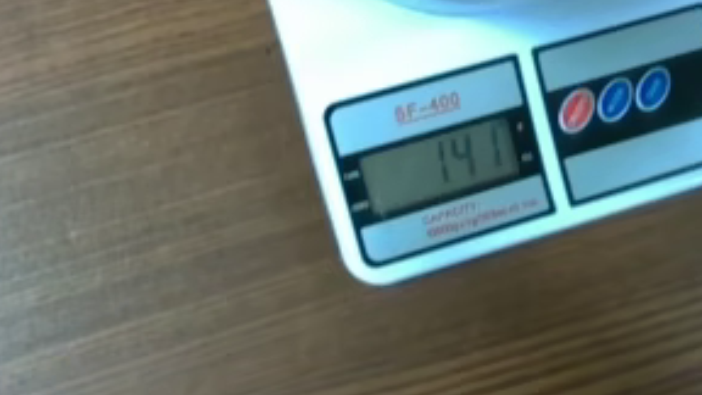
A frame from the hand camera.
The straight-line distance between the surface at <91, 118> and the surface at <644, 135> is 18.9 cm.
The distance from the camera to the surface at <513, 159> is 26.4 cm.
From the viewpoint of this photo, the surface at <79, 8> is 27.2 cm away.
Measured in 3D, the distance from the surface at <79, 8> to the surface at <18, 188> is 6.4 cm.
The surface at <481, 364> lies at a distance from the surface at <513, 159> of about 7.4 cm.
